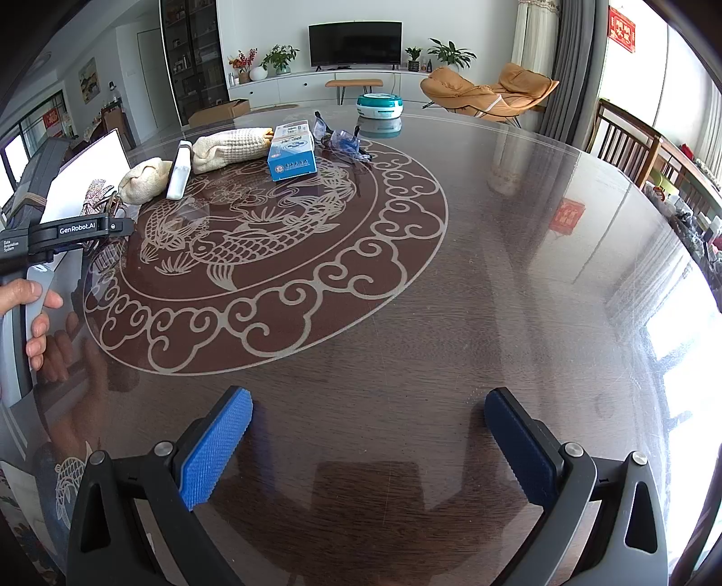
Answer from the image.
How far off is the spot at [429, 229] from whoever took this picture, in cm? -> 18.5 cm
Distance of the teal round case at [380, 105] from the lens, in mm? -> 335 mm
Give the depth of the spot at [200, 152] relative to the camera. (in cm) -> 22.8 cm
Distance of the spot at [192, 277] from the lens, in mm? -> 161 mm
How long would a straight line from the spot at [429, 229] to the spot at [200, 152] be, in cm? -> 25.6 cm
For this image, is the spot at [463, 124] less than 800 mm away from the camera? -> yes
